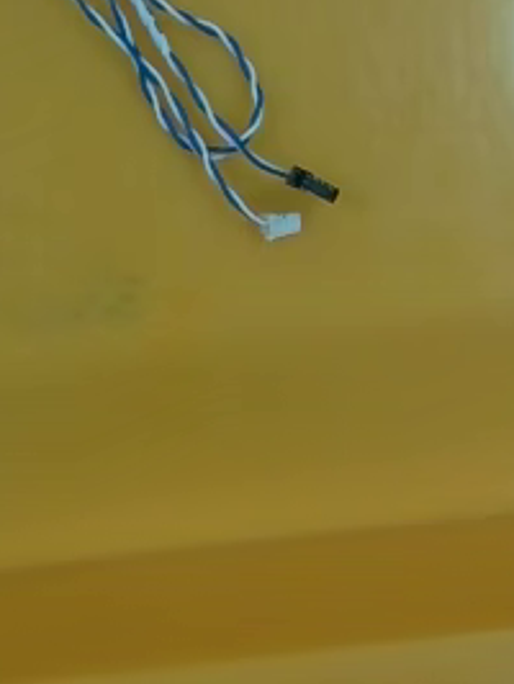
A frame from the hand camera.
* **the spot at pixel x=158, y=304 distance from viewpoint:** 24.7 centimetres.
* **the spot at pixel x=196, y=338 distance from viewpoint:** 24.8 centimetres.
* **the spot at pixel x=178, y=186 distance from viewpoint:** 24.5 centimetres.
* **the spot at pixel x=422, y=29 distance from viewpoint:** 24.7 centimetres.
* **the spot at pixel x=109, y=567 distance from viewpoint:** 24.7 centimetres.
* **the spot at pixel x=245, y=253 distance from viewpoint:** 24.7 centimetres.
